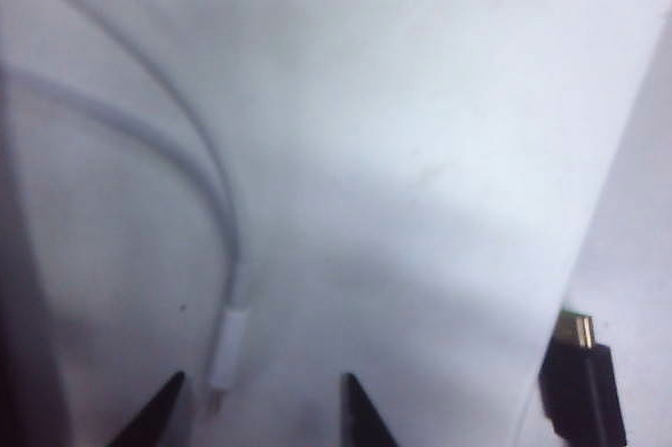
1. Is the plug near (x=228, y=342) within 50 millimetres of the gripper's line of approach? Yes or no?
yes
